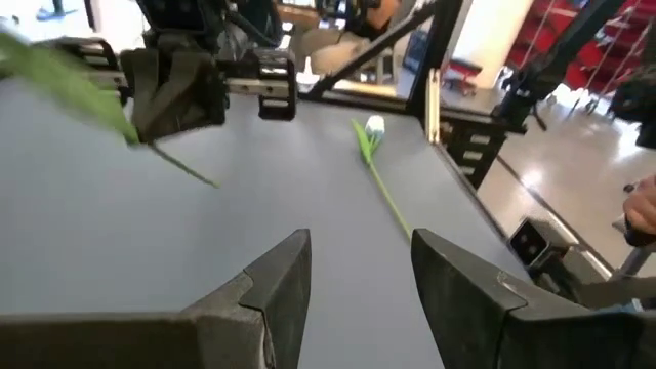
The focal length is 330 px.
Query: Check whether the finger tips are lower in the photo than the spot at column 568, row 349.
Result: no
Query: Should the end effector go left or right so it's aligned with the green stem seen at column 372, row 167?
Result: right
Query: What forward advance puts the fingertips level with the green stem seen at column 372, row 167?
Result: 15.6 inches
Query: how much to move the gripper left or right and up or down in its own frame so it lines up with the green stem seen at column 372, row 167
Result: right 2.0 inches; down 3.5 inches
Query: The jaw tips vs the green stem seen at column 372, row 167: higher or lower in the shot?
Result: lower
